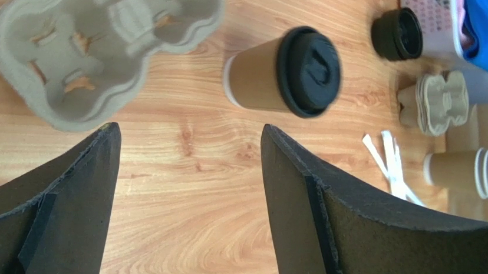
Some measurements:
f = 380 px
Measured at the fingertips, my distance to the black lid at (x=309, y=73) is 227mm.
